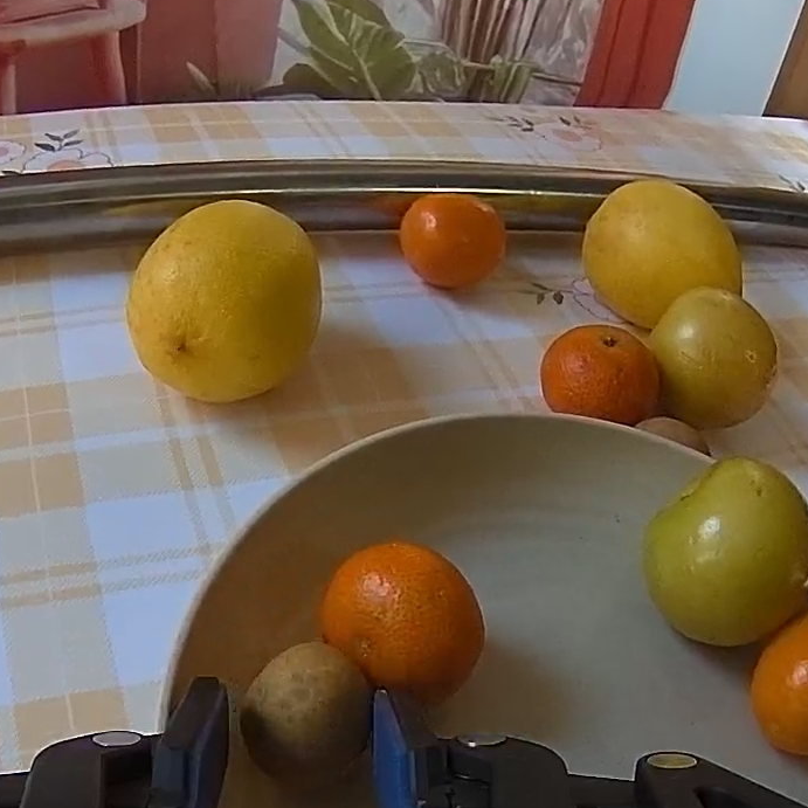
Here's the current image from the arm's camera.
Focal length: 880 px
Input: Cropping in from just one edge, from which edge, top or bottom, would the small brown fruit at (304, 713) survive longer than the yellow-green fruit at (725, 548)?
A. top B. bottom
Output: A.
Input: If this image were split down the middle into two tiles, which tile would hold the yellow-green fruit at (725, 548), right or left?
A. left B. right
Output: B.
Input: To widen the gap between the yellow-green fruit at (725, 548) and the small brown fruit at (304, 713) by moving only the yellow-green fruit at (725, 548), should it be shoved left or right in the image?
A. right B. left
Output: A.
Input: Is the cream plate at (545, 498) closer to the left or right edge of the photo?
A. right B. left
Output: A.
